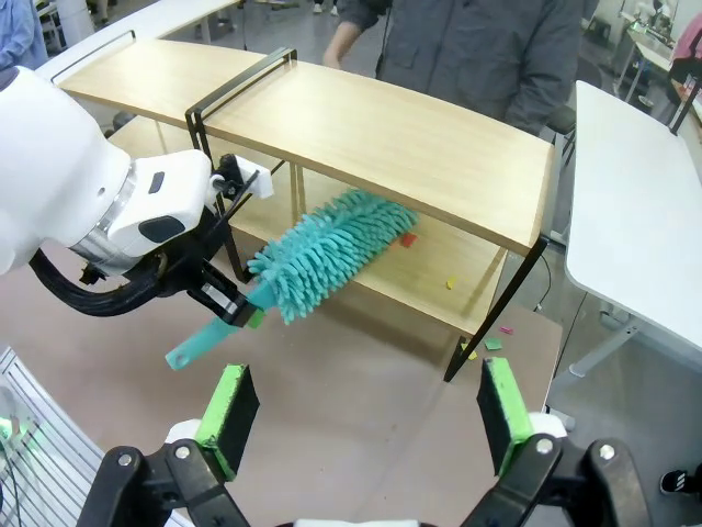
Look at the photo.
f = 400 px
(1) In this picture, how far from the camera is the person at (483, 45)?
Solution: Roughly 67.7 centimeters.
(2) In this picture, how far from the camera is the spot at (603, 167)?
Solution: Roughly 100.4 centimeters.
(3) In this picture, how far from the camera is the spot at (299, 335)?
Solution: Roughly 65.6 centimeters.
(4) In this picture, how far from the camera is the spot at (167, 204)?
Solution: Roughly 24.3 centimeters.
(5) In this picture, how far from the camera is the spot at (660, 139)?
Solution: Roughly 118.5 centimeters.
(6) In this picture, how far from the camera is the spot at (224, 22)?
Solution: Roughly 303.0 centimeters.
